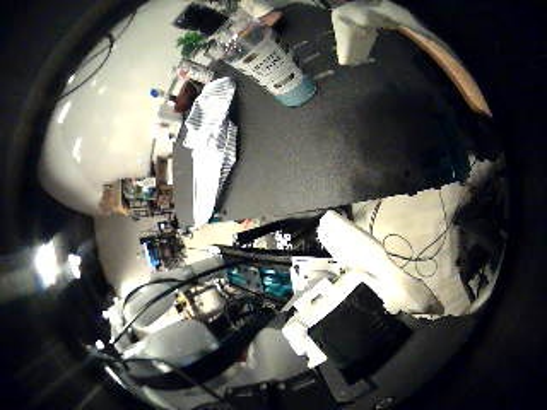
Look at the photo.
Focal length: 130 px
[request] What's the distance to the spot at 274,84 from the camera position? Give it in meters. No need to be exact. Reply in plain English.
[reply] It's about 0.14 m away.
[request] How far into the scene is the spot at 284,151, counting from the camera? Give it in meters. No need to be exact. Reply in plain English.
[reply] 0.21 m from the camera.
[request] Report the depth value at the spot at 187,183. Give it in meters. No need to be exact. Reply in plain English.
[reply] The spot at 187,183 sits about 0.53 m away.
